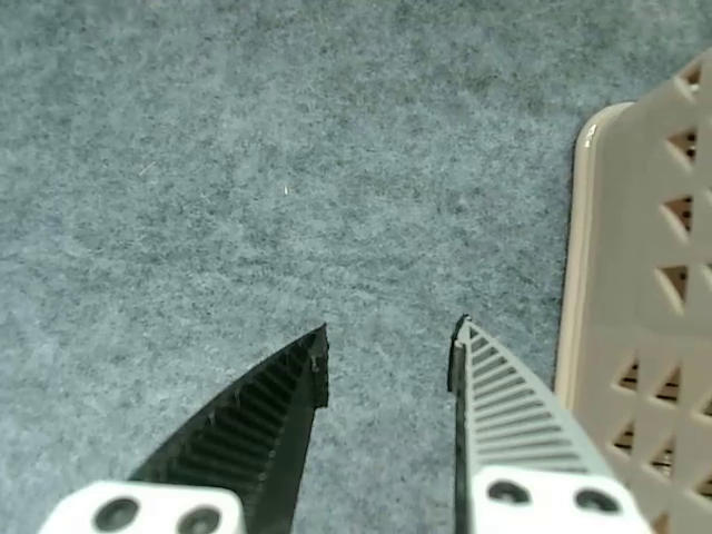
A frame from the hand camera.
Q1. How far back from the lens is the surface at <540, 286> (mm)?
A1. 157 mm from the camera.

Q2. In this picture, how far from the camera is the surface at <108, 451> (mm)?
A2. 150 mm or so.

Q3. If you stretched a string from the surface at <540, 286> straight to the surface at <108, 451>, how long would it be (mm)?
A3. I get 140 mm.

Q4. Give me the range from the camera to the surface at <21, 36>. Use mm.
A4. The depth is 157 mm.

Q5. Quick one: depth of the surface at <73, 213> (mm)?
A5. The depth is 154 mm.

